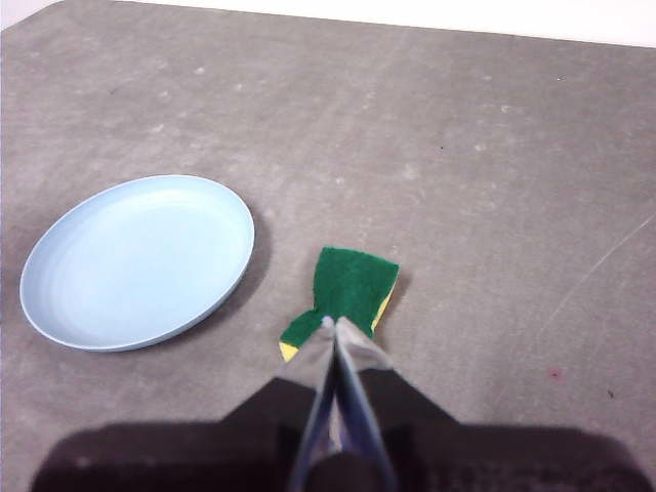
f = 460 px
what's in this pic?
A gripper points at a green and yellow sponge on a worn grey surface, with a light blue plate to the left.

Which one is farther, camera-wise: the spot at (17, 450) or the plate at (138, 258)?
The plate at (138, 258).

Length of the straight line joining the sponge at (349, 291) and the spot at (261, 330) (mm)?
81 mm.

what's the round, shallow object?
a plate

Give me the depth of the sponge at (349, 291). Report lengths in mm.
349 mm.

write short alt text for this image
Wrist camera view of a gripper over a sponge beside a plate on a grey surface.

